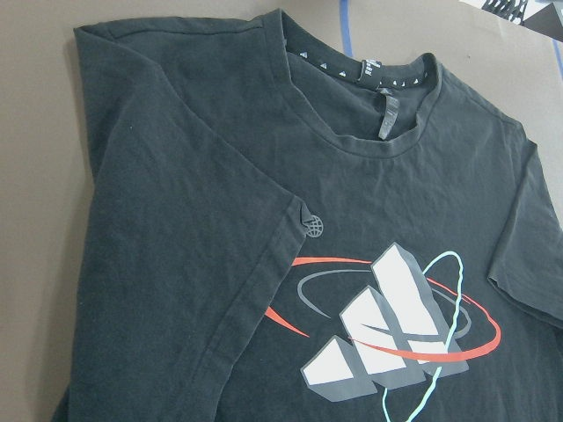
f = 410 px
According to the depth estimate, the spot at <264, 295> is 28.2 cm from the camera.
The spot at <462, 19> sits 49.2 cm from the camera.
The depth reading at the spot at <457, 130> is 43.2 cm.
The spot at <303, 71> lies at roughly 34.0 cm from the camera.
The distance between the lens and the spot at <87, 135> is 25.3 cm.
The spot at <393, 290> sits 34.2 cm from the camera.
